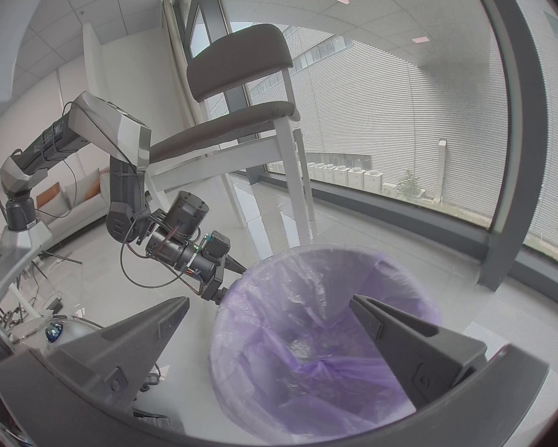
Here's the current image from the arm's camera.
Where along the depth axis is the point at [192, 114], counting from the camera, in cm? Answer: It's roughly 198.6 centimetres from the lens.
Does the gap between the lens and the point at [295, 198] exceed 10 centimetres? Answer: Yep
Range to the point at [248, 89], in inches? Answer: Close to 42.1 inches.
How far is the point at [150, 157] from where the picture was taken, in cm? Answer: Maybe 28.9 centimetres.
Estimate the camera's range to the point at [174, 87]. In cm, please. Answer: Maybe 178.3 centimetres.
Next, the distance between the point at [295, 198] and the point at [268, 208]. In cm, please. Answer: They're about 64.5 centimetres apart.
